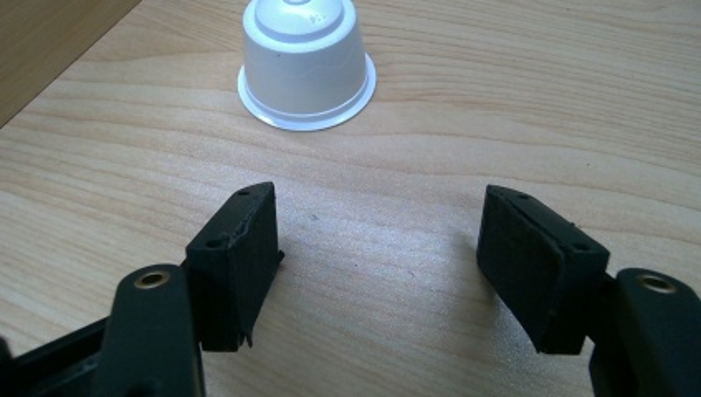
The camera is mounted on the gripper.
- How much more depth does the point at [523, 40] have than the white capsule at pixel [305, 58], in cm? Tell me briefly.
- Depth difference is 4.3 centimeters.
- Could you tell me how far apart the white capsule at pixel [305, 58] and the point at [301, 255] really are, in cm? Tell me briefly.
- Best guess: 6.2 centimeters.
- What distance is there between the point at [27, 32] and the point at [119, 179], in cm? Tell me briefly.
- Looks like 6.5 centimeters.
